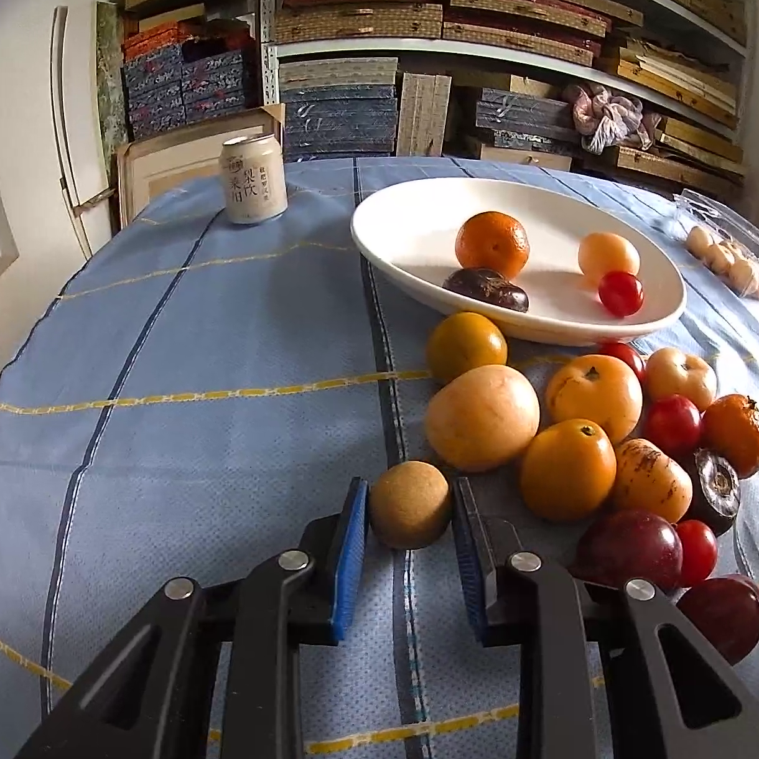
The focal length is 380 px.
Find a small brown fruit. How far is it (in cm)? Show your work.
Pixel: (410, 504)
Endpoints: (405, 461), (416, 548)
Apparent size = √((416 − 405)² + (548 − 461)²) = 88 px
True size ≈ 2.8 cm
Depth = focal length × true size ÷ apparent size = 380 × 2.8 ÷ 88 = 12.1 cm
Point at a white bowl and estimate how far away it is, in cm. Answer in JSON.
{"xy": [651, 326], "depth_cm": 17.9}
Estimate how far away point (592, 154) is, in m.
1.087
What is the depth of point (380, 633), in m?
0.110
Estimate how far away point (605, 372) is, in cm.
15.1
